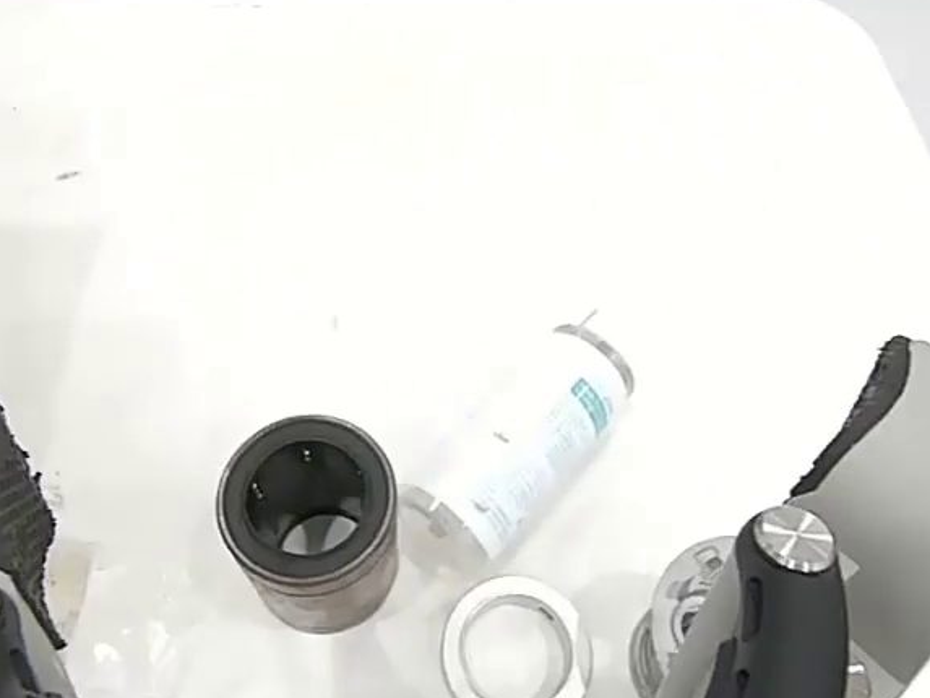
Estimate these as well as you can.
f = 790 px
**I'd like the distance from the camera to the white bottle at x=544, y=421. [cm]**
~27 centimeters

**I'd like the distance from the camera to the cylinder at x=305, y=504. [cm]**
~26 centimeters

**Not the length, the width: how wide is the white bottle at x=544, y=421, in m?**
~0.04 meters

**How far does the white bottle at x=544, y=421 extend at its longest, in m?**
~0.10 meters

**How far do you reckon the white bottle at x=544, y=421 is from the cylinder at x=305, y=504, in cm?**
~9 centimeters

